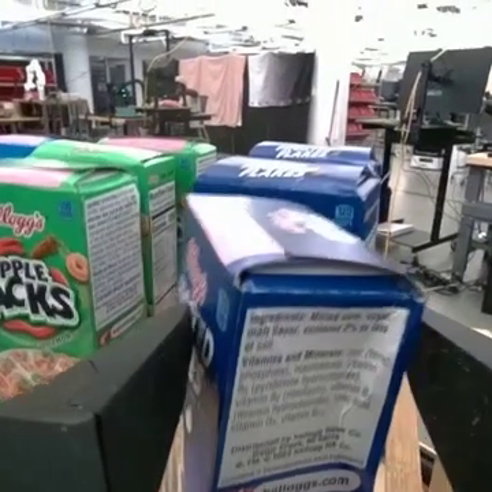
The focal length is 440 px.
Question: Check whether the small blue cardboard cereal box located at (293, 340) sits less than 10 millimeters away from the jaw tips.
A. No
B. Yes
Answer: A. No

